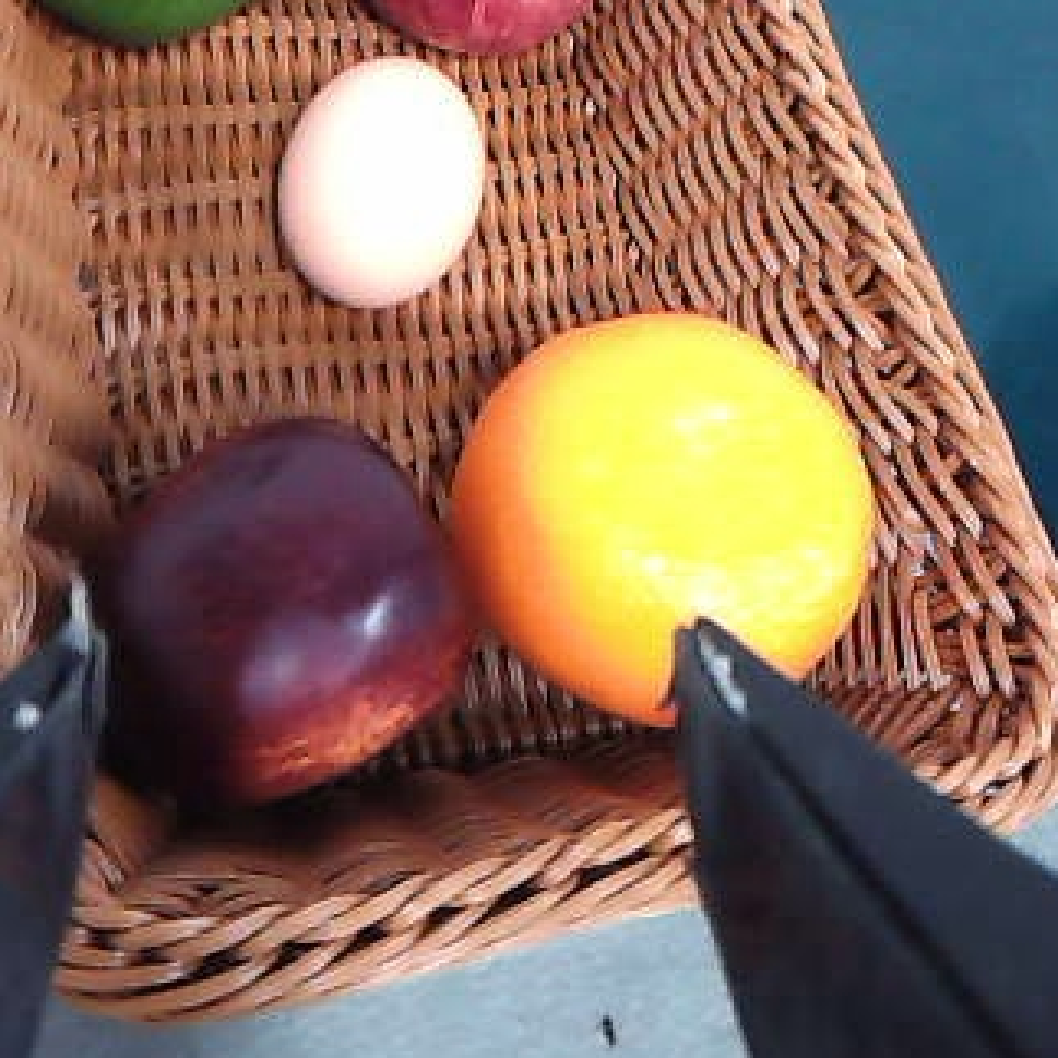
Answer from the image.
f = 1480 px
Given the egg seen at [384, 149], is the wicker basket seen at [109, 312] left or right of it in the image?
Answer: left
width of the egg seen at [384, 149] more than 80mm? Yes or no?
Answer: no
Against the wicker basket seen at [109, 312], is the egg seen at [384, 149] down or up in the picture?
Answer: up
